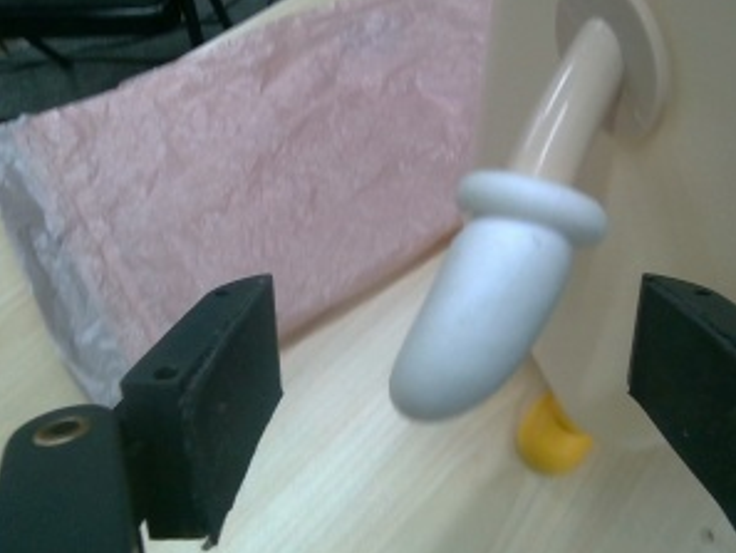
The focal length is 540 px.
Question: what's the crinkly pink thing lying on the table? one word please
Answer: bag

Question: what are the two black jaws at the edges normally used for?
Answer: gripping and picking up objects

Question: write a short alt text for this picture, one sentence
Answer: two dark gripper jaws on either side of a pale grey rounded object on a peg, above a light wooden table.

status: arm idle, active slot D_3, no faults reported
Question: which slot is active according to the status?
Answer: slot D_3

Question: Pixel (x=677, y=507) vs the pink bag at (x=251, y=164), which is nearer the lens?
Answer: Pixel (x=677, y=507)

